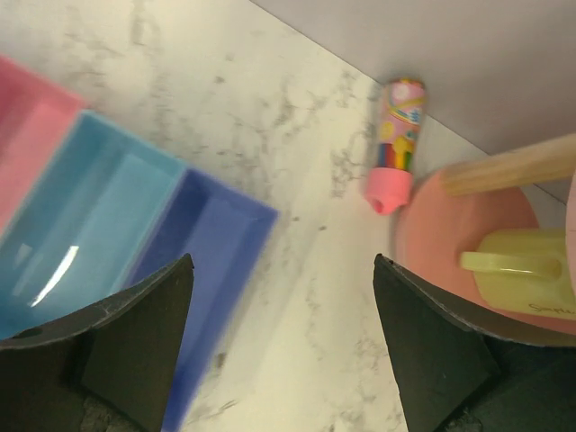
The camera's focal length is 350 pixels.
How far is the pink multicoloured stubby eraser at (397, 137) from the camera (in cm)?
33.5
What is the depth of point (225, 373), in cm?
30.6
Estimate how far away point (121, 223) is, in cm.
28.9
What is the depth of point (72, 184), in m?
0.271
